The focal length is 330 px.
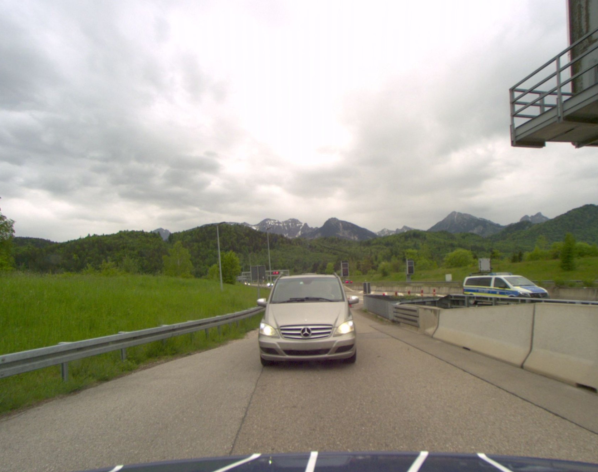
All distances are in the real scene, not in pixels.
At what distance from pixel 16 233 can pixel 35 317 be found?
3310 cm

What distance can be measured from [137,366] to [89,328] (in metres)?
3.23

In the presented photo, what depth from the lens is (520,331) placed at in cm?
548

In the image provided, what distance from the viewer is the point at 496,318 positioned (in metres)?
6.22

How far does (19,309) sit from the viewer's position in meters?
8.44

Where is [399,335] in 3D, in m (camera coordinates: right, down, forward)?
(3.31, 3.24, 10.10)

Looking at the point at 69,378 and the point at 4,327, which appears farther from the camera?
the point at 4,327

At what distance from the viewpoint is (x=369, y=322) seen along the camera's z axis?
1417 cm

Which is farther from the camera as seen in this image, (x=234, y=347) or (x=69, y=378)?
(x=234, y=347)

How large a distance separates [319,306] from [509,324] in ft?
12.0

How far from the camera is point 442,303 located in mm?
13462

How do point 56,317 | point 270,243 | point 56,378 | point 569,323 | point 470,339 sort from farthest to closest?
point 270,243, point 56,317, point 470,339, point 56,378, point 569,323

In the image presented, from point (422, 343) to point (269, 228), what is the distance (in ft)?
144

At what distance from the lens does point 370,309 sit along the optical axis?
18.1 metres

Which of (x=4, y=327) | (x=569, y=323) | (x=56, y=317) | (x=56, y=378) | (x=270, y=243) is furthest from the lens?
(x=270, y=243)

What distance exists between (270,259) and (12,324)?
143ft

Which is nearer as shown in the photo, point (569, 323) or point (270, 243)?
point (569, 323)

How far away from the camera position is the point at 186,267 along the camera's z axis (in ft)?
201

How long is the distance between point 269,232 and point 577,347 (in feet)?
159

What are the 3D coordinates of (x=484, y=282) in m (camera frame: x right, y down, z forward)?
(11.22, 2.81, 18.83)

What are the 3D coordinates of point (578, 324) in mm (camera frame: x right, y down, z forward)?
(4045, 1263, 4353)

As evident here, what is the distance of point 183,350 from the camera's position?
826cm

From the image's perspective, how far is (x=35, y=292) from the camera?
1175 centimetres
